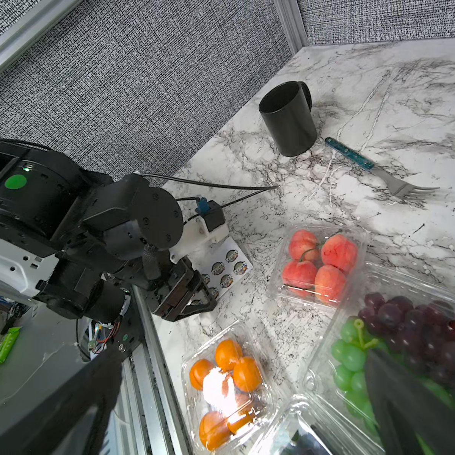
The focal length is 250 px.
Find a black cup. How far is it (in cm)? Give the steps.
Pixel: (289, 138)
Edges: (276, 86), (308, 149)
Size in pixels = sqrt((308 - 276)**2 + (149 - 86)**2) = 71 px
Actual size ~ 12.6 cm
Distance = focal length * actual size / size in pixels = 250 * 12.6 / 71 = 44.4 cm
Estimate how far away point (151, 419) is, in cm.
34.4
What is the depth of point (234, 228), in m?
0.477
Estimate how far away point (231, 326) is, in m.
0.359
